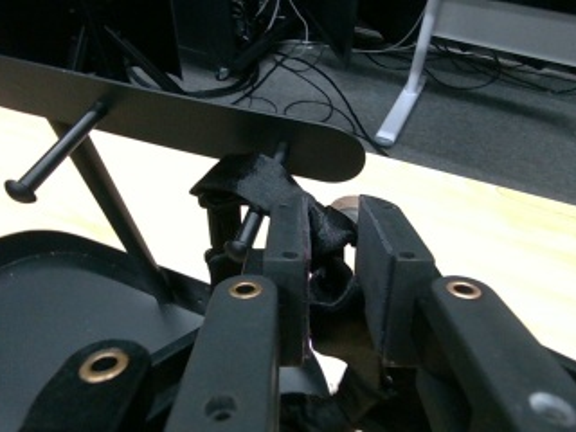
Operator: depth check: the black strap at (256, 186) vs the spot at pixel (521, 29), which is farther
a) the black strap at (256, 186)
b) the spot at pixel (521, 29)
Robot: b
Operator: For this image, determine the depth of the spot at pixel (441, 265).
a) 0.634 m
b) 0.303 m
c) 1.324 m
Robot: b
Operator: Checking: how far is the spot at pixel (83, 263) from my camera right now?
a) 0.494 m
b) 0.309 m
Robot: b
